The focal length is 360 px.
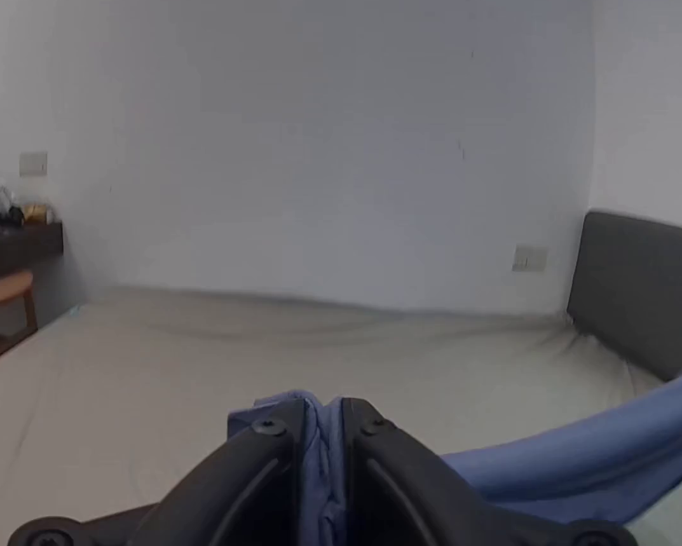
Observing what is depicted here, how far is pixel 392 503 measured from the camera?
0.070m

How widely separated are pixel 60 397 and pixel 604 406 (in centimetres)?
136.4

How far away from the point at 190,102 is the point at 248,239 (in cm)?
57.5

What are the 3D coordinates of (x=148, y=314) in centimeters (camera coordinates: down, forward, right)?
(14.8, 110.0, -64.6)

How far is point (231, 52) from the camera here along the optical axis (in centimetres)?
113.0

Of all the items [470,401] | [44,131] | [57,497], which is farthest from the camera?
[44,131]

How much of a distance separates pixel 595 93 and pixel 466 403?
59.12 inches

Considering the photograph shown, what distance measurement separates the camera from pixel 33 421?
51.6 centimetres

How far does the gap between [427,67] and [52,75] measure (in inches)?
62.49

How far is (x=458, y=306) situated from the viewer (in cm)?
147.3

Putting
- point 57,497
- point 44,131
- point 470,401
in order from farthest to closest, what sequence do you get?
1. point 44,131
2. point 470,401
3. point 57,497

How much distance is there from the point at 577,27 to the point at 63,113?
7.659ft

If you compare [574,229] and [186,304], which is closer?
[186,304]

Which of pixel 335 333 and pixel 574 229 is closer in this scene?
pixel 335 333

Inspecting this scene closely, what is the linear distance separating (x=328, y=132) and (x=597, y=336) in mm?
1362

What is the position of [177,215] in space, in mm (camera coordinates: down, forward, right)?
(-214, 1277, -629)

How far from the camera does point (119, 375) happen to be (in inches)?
29.77

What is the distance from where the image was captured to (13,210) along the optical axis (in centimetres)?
97.1

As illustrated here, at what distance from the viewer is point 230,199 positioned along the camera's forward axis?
1280mm

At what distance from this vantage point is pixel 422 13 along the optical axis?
44.90 inches

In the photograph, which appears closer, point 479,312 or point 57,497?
point 57,497

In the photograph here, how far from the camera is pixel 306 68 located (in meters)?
1.174

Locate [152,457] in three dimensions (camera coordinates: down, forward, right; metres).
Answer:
(0.342, 0.543, -0.335)
